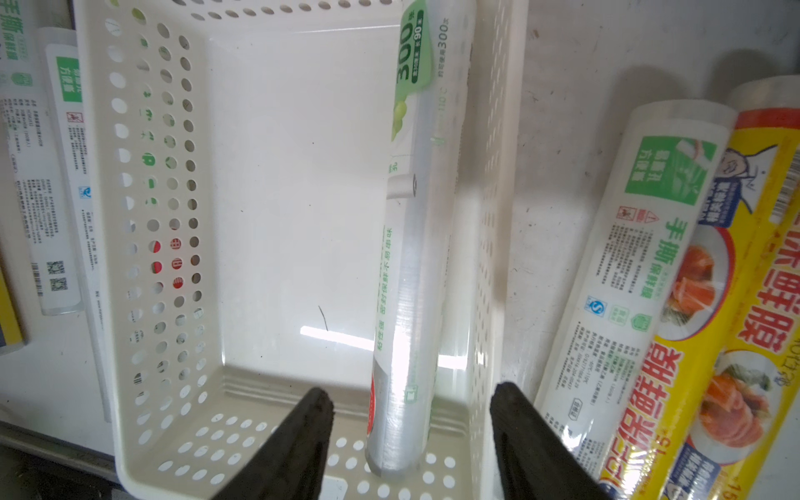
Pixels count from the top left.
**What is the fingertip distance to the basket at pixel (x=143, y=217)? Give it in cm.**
23.3 centimetres, roughly.

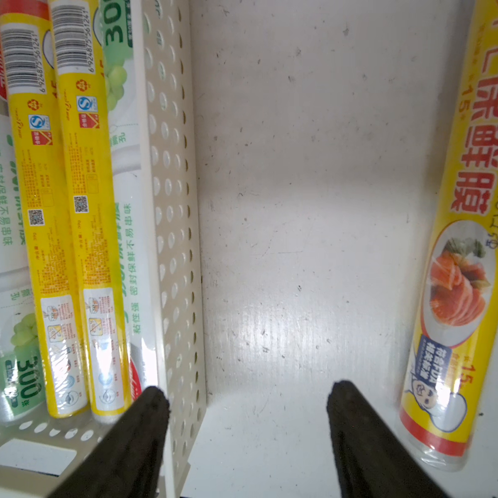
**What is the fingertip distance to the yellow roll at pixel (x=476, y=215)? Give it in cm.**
15.0 centimetres, roughly.

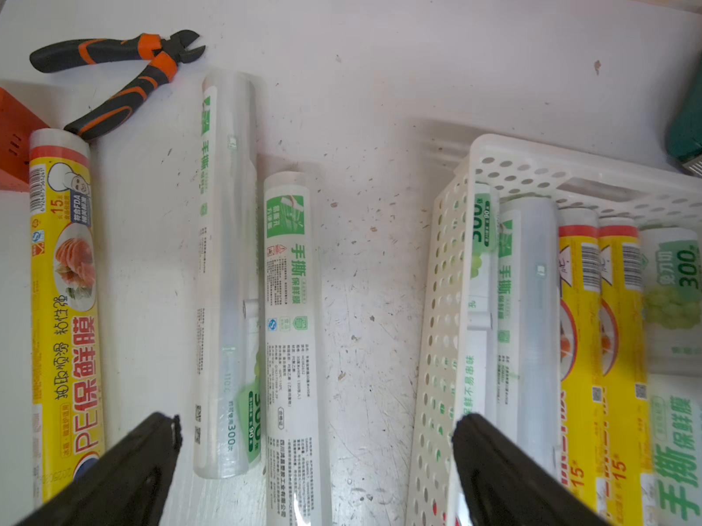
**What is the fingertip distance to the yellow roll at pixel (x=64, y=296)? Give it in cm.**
22.9 centimetres, roughly.

